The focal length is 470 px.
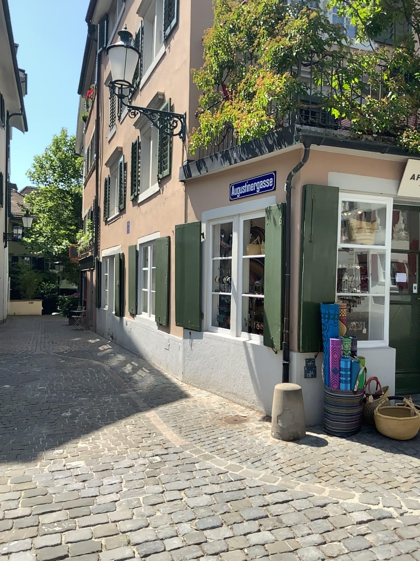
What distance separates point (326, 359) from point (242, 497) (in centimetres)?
190

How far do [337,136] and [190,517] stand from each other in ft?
12.3

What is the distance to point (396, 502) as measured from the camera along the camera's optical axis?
10.5ft

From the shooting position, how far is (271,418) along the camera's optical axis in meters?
4.51

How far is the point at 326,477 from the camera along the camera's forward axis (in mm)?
3574

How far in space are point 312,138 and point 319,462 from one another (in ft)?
10.2

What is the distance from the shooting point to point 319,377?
15.9 feet

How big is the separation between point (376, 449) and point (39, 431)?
3213 millimetres

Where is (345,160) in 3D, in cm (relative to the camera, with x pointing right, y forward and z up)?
(139, 484, 123)

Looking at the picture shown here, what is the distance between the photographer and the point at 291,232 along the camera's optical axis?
4.81 meters

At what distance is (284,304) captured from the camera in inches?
189

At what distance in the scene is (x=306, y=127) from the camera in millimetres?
4781

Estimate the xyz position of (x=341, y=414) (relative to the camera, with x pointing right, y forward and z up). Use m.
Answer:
(1.26, 4.52, -1.31)

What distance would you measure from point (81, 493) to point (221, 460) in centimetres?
114

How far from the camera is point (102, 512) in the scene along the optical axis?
311 centimetres

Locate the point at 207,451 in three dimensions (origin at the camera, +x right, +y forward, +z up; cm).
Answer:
(-3, 406, -149)

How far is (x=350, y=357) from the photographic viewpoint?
14.8 feet
